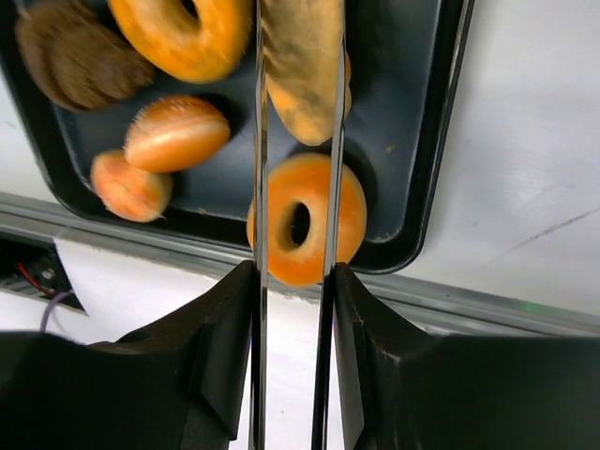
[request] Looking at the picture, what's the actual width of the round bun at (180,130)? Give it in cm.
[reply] ~7.2 cm
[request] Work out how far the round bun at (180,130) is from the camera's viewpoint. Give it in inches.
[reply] ~9.5 in
